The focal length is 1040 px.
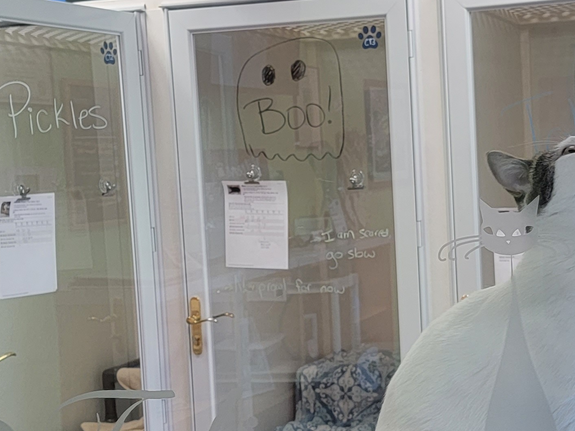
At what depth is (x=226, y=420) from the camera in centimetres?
162

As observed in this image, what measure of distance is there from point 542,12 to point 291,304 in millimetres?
649

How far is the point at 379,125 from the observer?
5.46 ft

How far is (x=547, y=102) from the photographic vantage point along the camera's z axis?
4.44 feet

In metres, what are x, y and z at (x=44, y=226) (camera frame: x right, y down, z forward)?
(-0.46, 0.02, 1.99)

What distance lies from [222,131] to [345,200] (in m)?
0.24

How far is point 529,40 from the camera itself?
1.43m

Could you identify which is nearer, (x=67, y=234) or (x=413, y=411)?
(x=413, y=411)

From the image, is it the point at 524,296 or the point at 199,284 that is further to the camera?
the point at 199,284

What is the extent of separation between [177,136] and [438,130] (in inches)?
18.5

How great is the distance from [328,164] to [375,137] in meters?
0.11

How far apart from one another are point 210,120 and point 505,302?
640 mm

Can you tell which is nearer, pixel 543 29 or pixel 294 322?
pixel 543 29

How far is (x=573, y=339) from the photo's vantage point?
1.31 meters

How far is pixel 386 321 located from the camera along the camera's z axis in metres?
1.60

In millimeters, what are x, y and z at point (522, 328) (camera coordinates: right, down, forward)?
(305, 147, 1334)

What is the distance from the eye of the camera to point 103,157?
73.5 inches

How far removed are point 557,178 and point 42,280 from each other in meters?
1.07

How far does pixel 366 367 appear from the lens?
5.20 feet

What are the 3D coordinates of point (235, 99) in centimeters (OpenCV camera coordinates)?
(-9, -19, 175)

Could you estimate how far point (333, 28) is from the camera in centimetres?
167
